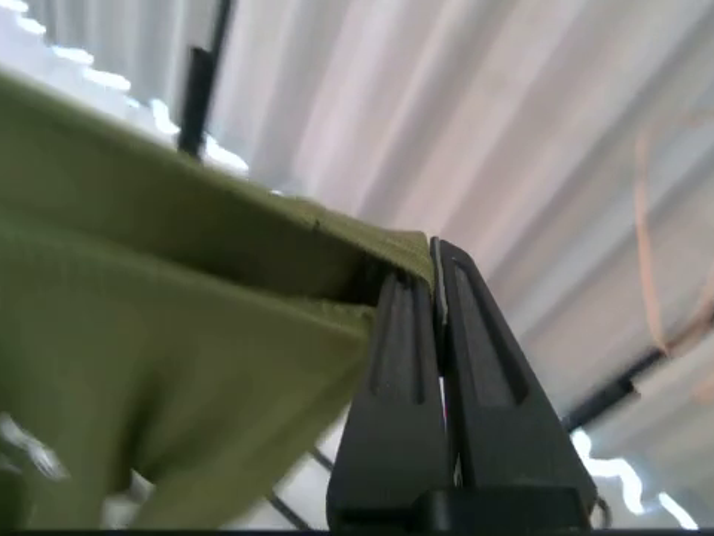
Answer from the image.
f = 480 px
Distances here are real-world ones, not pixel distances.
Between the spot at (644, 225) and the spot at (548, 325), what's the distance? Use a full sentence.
Going straight from the spot at (644, 225) to the spot at (548, 325) covers 0.41m.
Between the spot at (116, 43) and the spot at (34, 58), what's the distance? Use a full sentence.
Going straight from the spot at (116, 43) to the spot at (34, 58) covers 0.28m.
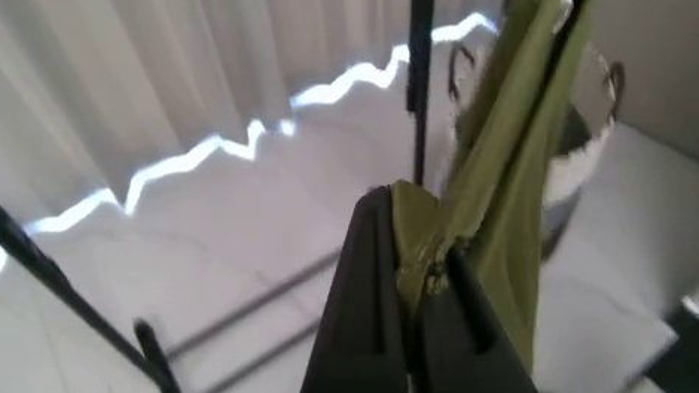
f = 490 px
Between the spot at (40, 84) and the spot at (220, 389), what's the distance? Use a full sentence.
Going straight from the spot at (40, 84) to the spot at (220, 389) covers 0.86m.
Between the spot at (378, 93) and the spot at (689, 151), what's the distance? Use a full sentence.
Going straight from the spot at (378, 93) to the spot at (689, 151) covers 1.01m.
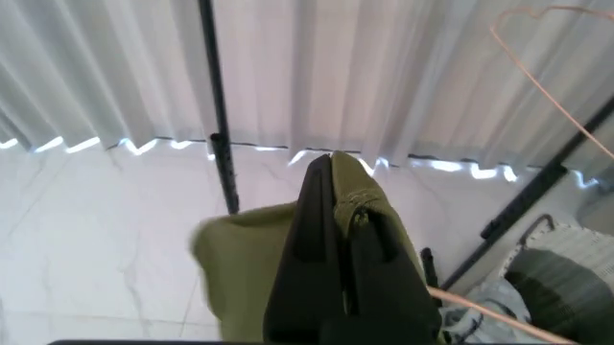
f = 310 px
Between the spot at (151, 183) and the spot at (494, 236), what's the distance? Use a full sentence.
Going straight from the spot at (151, 183) to the spot at (494, 236) covers 1.41m.
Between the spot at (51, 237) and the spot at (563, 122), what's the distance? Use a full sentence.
Going straight from the spot at (51, 237) to the spot at (563, 122) covers 2.27m.
